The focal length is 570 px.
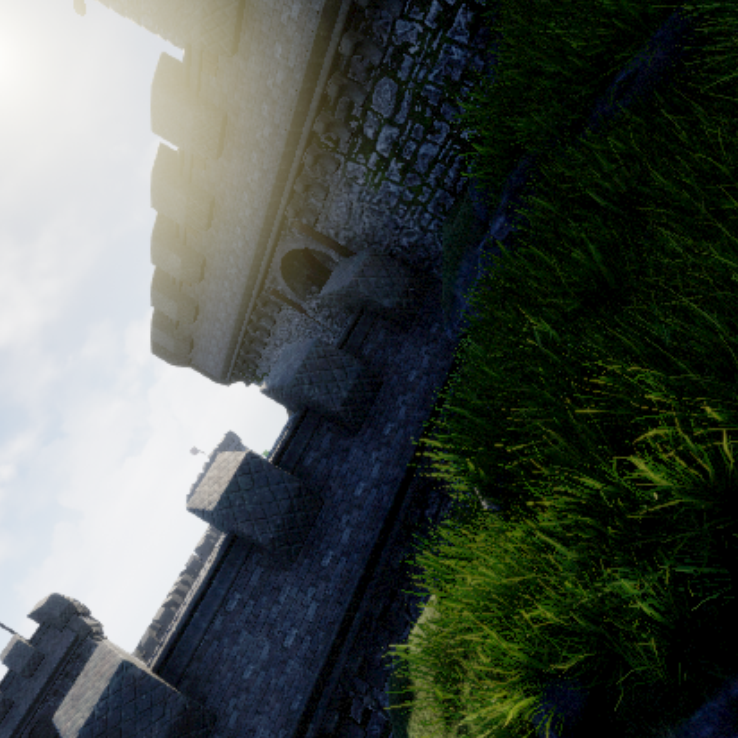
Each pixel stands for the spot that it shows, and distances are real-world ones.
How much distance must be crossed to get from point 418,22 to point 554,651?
9680 millimetres

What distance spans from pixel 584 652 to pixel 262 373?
66.7ft

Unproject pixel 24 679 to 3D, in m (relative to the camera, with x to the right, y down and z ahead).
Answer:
(-19.58, 17.52, 31.68)

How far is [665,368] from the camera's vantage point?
4.89 meters

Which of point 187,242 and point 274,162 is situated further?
point 187,242

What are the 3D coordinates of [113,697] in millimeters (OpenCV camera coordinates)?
(-4006, 5089, 8923)

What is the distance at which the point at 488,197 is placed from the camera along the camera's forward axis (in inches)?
349

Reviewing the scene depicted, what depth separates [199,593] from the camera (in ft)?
34.0

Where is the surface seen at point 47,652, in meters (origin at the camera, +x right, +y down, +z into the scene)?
(-18.71, 16.38, 32.49)

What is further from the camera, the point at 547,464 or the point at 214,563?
the point at 214,563

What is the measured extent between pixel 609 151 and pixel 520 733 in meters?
5.46

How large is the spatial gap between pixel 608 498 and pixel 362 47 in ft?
30.3

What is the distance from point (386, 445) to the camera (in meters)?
12.7

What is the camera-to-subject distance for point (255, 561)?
10.9 metres

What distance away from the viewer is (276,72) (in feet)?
36.6

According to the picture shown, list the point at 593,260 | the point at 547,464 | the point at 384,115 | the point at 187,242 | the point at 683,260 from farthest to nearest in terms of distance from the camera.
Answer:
the point at 187,242, the point at 384,115, the point at 593,260, the point at 547,464, the point at 683,260

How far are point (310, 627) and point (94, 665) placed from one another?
3787 millimetres

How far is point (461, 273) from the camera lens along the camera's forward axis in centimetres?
996

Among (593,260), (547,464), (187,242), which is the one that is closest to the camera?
(547,464)

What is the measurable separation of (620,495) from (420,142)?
9017 mm

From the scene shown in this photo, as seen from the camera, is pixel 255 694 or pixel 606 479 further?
pixel 255 694

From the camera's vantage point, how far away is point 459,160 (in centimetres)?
1186

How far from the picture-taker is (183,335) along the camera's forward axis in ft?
74.4
